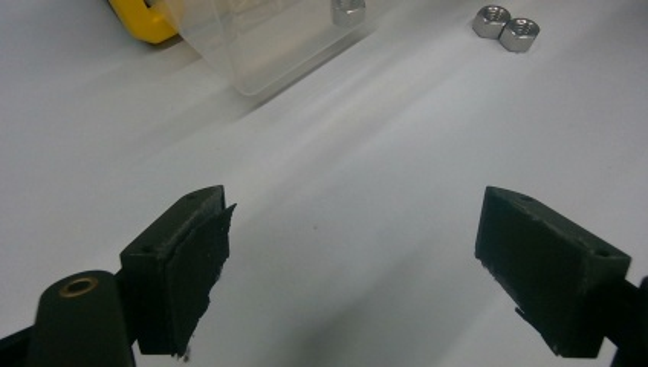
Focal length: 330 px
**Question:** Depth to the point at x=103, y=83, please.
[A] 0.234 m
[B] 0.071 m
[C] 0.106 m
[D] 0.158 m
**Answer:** [A]

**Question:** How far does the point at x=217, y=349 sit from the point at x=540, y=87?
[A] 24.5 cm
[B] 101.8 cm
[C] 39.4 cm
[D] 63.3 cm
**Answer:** [A]

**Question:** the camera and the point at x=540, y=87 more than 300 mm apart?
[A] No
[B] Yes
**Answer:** [A]

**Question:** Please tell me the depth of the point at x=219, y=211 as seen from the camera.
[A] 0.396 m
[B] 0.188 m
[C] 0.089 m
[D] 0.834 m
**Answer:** [C]

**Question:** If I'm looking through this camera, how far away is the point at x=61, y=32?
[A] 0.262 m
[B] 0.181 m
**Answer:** [A]

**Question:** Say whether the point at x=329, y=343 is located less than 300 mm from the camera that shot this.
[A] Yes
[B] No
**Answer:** [A]

